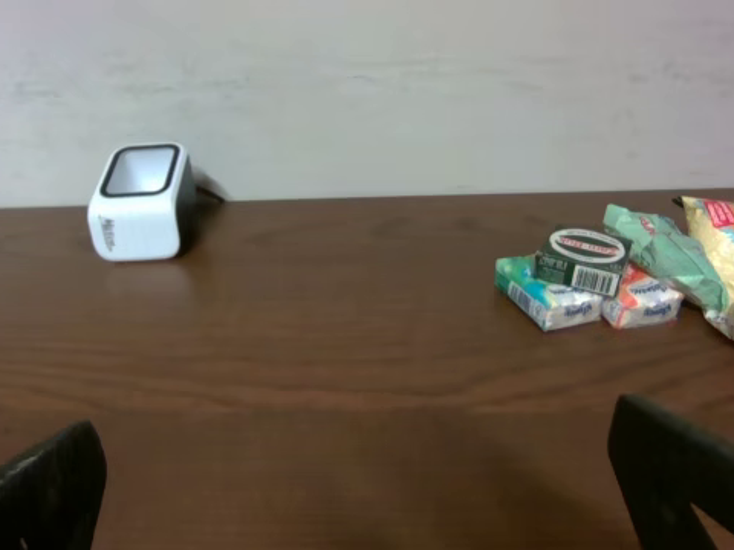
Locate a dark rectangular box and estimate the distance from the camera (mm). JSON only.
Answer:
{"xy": [591, 252], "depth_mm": 388}

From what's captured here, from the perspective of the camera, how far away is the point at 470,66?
54.1 cm

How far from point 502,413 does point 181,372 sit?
0.226 m

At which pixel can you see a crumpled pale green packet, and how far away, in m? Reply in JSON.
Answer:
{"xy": [664, 246], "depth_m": 0.397}

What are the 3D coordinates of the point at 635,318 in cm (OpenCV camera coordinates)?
(20.2, 3.3, 38.3)

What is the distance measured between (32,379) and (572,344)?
1.313ft

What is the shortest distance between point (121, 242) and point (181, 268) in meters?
0.065

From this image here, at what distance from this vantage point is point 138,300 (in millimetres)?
438

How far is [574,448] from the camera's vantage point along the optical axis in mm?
295

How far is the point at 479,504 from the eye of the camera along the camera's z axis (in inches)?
10.43

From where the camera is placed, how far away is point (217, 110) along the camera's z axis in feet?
1.847

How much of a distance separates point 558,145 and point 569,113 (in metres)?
0.037

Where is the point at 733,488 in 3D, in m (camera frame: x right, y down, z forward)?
(0.048, 0.028, 0.068)

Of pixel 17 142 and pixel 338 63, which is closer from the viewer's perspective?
pixel 338 63

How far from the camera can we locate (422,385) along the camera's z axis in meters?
0.341

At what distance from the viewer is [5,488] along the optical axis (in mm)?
66

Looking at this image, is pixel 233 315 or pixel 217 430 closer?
pixel 217 430

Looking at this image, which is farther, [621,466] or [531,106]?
[531,106]

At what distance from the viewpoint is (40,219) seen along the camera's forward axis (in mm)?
596
